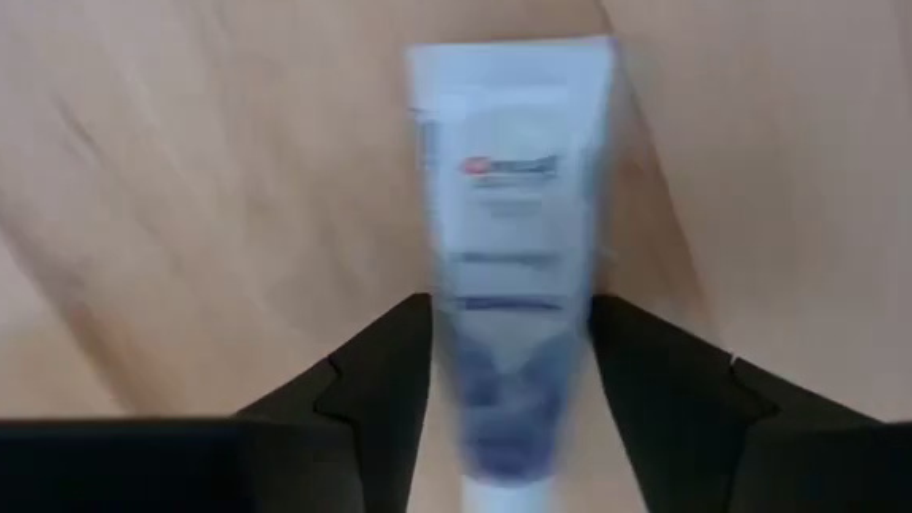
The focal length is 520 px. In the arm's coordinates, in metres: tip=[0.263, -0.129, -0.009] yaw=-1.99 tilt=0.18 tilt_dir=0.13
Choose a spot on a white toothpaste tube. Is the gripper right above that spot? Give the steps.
White toothpaste tube: at (510, 210)
Going straight down, the gripper lands at: (517, 322)
Error right in the picture ≈ -0.002 m
Error up in the picture ≈ 0.026 m
Picture right, in the arm's axes = (cos(yaw), sin(yaw)) = (cos(-1.99), sin(-1.99)) = (-0.407, -0.913)
Picture up, in the arm's axes = (-sin(yaw), cos(yaw)) = (0.913, -0.407)
Move = error right * picture right + error up * picture up = -0.002 * (-0.407, -0.913) + 0.026 * (0.913, -0.407) = (0.025, -0.009) m
New position = tip + move = (0.263, -0.129) + (0.025, -0.009) = (0.288, -0.138) m
Length of the move = sqrt(0.025^2 + (-0.009)^2) = 0.027 m
Lined up (within 0.02 m)? 0.027 >= 0.02, so no
